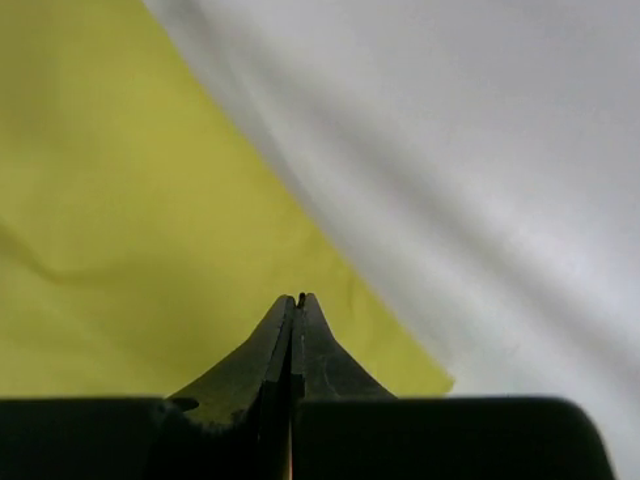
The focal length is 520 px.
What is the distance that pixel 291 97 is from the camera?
33.9cm

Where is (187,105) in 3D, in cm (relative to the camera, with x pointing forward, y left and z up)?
(32.8, 8.4, 8.6)

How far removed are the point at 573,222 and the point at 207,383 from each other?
290 mm

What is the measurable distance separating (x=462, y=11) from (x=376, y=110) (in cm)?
8.5

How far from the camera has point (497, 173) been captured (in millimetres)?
322

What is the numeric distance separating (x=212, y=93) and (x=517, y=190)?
207mm

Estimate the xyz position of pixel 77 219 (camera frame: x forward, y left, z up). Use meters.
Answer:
(0.315, 0.149, 0.013)

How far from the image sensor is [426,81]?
0.33m

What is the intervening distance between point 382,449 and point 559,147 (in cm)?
32.9

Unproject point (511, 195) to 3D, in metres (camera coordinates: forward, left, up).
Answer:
(0.320, -0.118, 0.027)

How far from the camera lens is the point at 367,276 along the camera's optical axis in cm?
32.5

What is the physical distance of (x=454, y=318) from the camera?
318 mm

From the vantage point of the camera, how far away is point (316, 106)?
33.7 centimetres

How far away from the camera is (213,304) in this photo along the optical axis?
31.5cm

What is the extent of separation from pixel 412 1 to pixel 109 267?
0.844 ft

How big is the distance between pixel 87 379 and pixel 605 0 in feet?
1.32

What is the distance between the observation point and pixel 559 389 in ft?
1.01

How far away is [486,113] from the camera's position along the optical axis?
325 mm
